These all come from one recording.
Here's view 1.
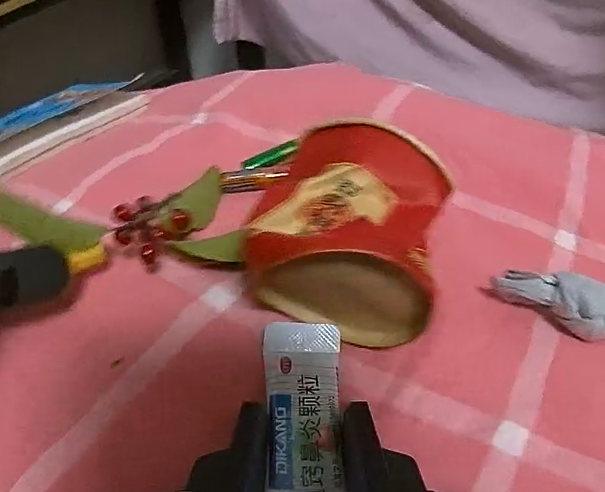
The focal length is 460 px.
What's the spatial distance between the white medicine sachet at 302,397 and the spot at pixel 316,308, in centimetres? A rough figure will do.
3 centimetres

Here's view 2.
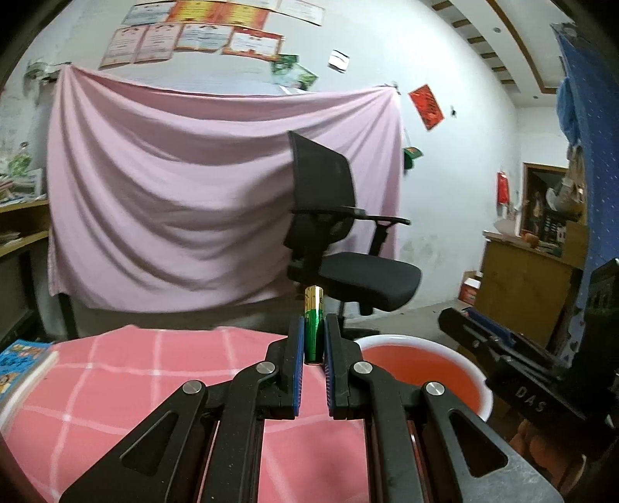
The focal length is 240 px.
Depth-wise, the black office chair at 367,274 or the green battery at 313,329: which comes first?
the green battery

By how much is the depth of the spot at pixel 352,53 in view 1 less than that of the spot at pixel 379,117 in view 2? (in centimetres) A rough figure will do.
21 centimetres

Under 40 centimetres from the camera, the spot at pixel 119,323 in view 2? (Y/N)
N

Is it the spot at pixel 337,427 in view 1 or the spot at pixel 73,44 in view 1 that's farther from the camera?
the spot at pixel 73,44 in view 1

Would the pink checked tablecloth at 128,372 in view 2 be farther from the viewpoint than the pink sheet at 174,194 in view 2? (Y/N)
N

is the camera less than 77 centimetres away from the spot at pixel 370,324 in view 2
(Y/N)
N

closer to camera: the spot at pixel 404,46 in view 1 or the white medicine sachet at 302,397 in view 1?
the white medicine sachet at 302,397 in view 1

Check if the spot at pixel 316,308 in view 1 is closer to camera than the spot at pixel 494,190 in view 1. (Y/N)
Y

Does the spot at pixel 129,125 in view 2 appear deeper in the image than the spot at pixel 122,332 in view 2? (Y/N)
Y

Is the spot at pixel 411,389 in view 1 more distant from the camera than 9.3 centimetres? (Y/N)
Y

